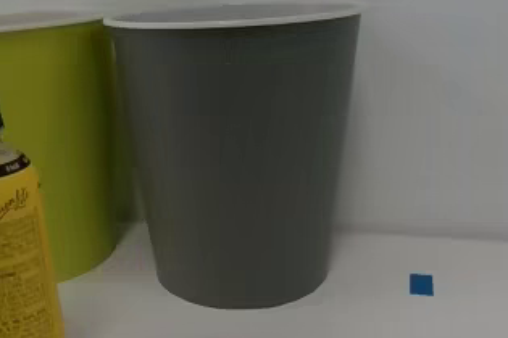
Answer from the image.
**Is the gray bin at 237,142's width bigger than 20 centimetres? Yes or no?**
No.

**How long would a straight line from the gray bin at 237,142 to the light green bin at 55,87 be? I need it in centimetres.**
Somewhere around 16 centimetres.

